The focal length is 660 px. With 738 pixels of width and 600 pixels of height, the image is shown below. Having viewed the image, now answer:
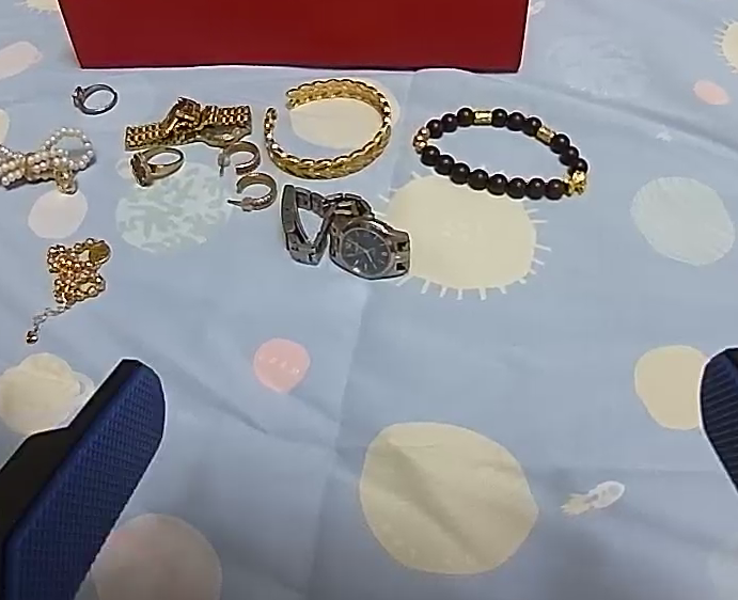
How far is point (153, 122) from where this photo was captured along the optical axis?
0.295 m

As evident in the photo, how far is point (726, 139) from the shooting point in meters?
0.275

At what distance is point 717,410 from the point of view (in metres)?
0.105

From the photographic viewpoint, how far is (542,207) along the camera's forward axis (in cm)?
25.7

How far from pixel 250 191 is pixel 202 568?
6.03 inches

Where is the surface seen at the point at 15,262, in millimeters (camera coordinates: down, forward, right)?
(-9, 250, -150)

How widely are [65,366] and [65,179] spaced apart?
94 mm

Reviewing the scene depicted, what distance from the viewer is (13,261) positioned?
250 millimetres

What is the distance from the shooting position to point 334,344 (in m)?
0.228

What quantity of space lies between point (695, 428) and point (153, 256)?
20.9 cm

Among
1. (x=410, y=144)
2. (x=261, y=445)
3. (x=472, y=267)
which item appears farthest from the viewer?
(x=410, y=144)

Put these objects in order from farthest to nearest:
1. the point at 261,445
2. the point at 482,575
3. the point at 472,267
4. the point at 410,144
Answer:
the point at 410,144 > the point at 472,267 > the point at 261,445 > the point at 482,575

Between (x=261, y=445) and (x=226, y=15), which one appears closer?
(x=261, y=445)

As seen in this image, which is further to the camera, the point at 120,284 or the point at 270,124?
the point at 270,124

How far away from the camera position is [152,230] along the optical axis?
0.847 feet

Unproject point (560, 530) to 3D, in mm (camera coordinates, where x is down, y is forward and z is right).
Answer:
(72, 186, 56)

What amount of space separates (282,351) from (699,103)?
0.766 feet

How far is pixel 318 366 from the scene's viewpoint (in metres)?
0.223

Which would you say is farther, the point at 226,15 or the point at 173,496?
the point at 226,15

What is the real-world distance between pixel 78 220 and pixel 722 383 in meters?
0.250

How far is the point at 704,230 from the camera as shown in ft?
0.808

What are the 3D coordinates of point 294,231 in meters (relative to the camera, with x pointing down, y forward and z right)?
(-0.026, 0.246, -0.028)

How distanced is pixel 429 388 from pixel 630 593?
94 mm
